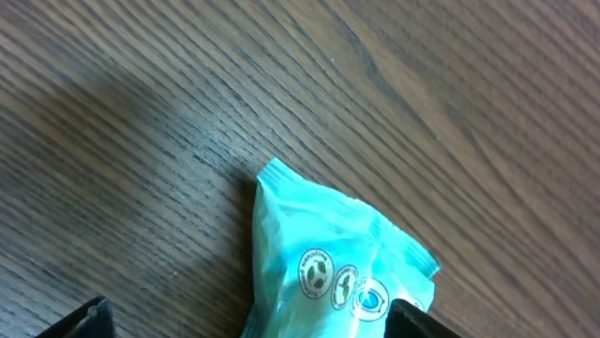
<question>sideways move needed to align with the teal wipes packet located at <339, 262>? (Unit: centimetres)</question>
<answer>3 cm right</answer>
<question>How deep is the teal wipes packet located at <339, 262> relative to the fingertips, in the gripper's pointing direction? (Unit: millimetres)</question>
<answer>28 mm</answer>
